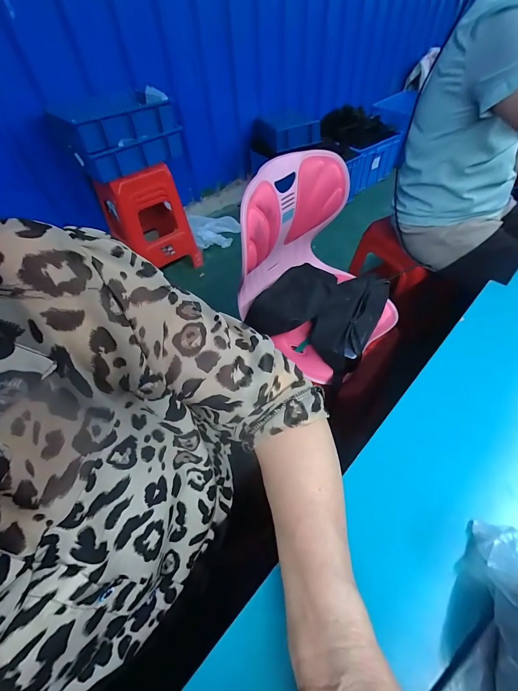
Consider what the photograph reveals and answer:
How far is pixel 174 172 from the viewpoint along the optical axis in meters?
1.363

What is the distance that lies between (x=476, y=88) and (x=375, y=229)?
463 millimetres

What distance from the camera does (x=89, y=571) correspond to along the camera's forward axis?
0.213 metres

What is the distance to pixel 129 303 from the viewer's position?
0.200 metres

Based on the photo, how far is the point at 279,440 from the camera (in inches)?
10.40

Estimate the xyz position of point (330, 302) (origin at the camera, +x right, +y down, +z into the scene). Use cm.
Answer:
(15.8, -9.6, 67.0)

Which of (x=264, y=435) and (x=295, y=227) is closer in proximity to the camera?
(x=264, y=435)

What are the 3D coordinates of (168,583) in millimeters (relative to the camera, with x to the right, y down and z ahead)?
(-90, 237, 300)

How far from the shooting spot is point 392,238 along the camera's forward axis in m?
1.052

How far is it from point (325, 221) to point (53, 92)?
1293mm

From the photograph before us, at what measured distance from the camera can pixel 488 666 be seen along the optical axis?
0.211m

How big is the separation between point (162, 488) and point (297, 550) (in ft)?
0.388

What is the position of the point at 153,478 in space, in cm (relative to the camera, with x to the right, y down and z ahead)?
(-8.5, 10.8, 24.4)

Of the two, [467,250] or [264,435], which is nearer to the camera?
[264,435]

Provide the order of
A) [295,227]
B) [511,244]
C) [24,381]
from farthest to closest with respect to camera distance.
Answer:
[511,244] > [295,227] > [24,381]

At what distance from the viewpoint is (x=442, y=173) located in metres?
0.791

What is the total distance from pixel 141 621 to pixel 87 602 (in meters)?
0.092

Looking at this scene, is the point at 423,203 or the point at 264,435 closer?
the point at 264,435

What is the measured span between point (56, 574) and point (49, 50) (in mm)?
1810

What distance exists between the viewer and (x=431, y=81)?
0.704m

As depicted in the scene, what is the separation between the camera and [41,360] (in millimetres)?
174

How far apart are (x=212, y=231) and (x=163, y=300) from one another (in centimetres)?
178.1

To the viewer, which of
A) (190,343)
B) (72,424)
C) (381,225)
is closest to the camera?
(72,424)
